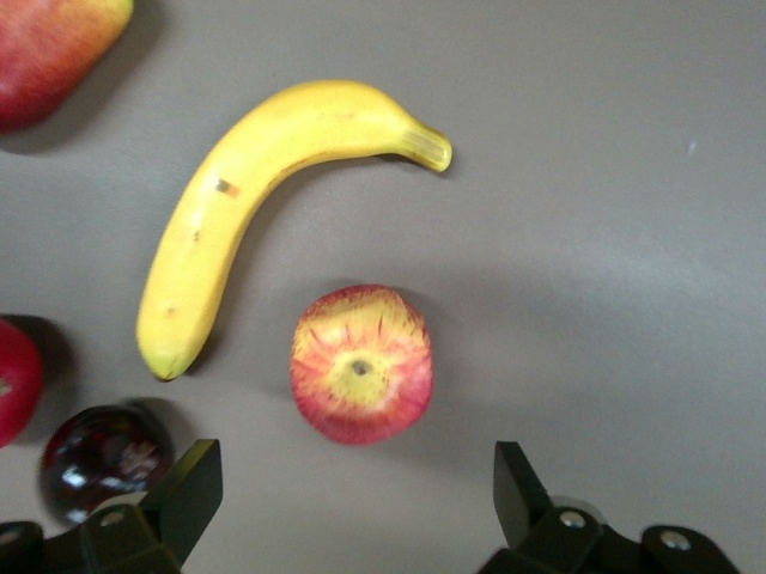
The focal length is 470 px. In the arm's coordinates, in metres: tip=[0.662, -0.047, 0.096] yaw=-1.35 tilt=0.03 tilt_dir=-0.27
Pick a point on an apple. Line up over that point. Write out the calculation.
Apple: at (362, 365)
Spot straight below the gripper: (361, 430)
Gap right in the picture ≈ 0.000 m
Gap up in the picture ≈ 0.029 m
Picture right, in the arm's axes = (cos(yaw), sin(yaw)) = (cos(-1.35), sin(-1.35)) = (0.219, -0.976)
Picture up, in the arm's axes = (-sin(yaw), cos(yaw)) = (0.976, 0.219)
Move = gap right * picture right + gap up * picture up = 0.000 * (0.219, -0.976) + 0.029 * (0.976, 0.219) = (0.028, 0.006) m
Goal = tip + move = (0.662, -0.047) + (0.028, 0.006) = (0.690, -0.041) m
Length of the move = sqrt(0.028^2 + 0.006^2) = 0.029 m
Already lined up (within 0.02 m)? 0.029 >= 0.02, so no
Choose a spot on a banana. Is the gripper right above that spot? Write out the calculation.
Banana: at (247, 203)
Spot straight below the gripper: (361, 430)
Gap right in the picture ≈ -0.053 m
Gap up in the picture ≈ 0.102 m
Picture right, in the arm's axes = (cos(yaw), sin(yaw)) = (cos(-1.35), sin(-1.35)) = (0.219, -0.976)
Picture up, in the arm's axes = (-sin(yaw), cos(yaw)) = (0.976, 0.219)
Move = gap right * picture right + gap up * picture up = -0.053 * (0.219, -0.976) + 0.102 * (0.976, 0.219) = (0.088, 0.074) m
Goal = tip + move = (0.662, -0.047) + (0.088, 0.074) = (0.750, 0.027) m
Length of the move = sqrt(0.088^2 + 0.074^2) = 0.115 m
Lined up (within 0.02 m)? 0.115 >= 0.02, so no
